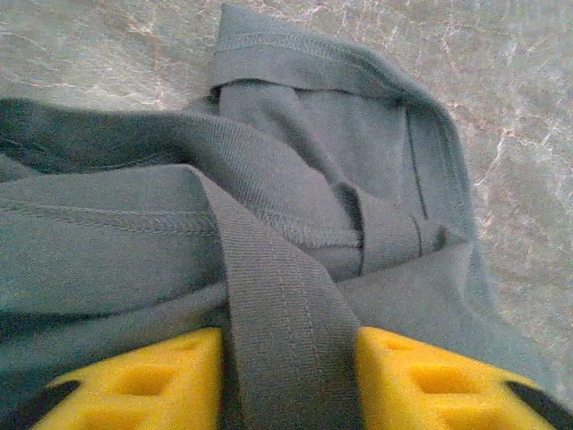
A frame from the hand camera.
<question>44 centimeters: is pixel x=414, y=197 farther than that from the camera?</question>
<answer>no</answer>
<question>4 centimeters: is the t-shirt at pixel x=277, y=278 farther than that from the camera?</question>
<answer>yes</answer>
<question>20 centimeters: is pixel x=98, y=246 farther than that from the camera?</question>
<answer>no</answer>
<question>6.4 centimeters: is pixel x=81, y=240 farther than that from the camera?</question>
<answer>yes</answer>
